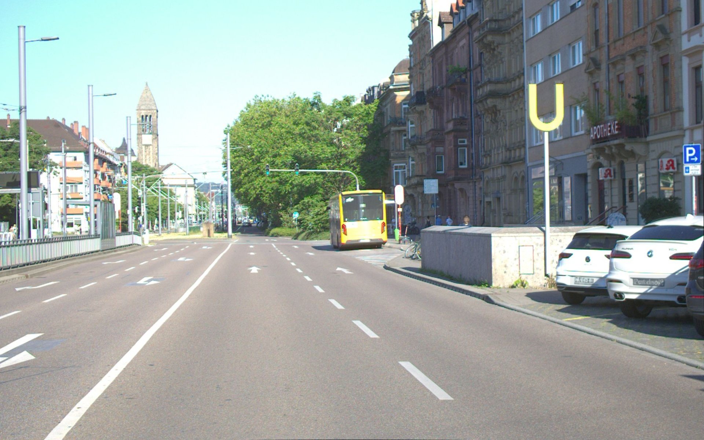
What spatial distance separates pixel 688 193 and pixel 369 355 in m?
35.7

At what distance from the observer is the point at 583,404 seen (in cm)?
1052

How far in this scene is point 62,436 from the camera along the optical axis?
8949 millimetres

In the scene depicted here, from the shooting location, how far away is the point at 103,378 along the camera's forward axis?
12.3 m

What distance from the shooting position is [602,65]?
192 feet

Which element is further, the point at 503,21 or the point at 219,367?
the point at 503,21

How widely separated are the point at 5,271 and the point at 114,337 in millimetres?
22934

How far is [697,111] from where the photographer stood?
4725cm

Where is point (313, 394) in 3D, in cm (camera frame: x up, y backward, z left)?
(-157, -1111, 32)

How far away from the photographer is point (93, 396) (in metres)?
11.0

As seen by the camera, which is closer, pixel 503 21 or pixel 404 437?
pixel 404 437

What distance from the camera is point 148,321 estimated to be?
1952cm

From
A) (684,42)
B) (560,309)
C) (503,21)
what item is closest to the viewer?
(560,309)

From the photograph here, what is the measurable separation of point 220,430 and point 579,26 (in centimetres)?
5694

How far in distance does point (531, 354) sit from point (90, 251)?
46184mm

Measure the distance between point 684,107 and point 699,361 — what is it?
3604 cm

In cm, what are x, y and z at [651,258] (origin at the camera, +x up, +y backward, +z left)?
(-64, -1874, -450)

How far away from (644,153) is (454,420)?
4519cm

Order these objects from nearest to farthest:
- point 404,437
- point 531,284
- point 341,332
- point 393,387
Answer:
point 404,437 → point 393,387 → point 341,332 → point 531,284

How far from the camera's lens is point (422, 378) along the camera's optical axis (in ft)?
40.5

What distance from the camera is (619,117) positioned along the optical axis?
5567cm

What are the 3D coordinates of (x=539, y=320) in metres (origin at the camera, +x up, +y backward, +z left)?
(-1.66, -19.90, -3.00)
